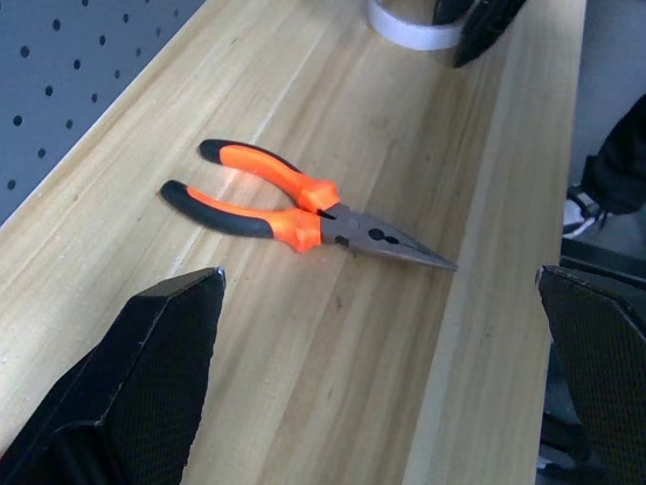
Does the spot at (405, 385) appear deeper in the image than the spot at (356, 136)? Reply YES or NO. -> NO
Taking 20 inches as the threshold, is the spot at (312, 208) beyond it from the camera? Reply YES or NO. -> NO
How far apart are the spot at (356, 136) and the spot at (249, 353) in real space, point to point? (Unit: inches) Tell me briefly. -> My estimate is 6.0 inches.
distance camera the spot at (501, 333)
(Unit: inches) Tell me briefly. -> 8.9 inches, roughly.
How far is the spot at (345, 397) from where the picture was taken? (Unit: inches) Tell me briefly. -> The depth is 8.3 inches.
